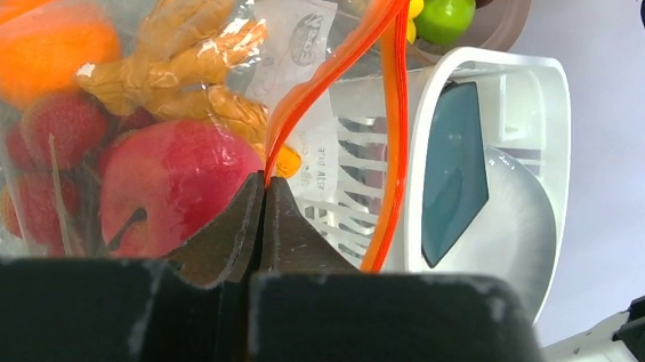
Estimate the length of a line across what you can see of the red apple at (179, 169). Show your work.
Actual size ≈ 7.8 cm
Edge pixels: (102, 232), (227, 131)
Apparent size = √((227 - 102)² + (232 - 131)²) = 161 px
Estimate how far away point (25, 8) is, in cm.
24.0
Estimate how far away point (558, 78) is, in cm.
54.9
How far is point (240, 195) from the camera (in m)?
0.121
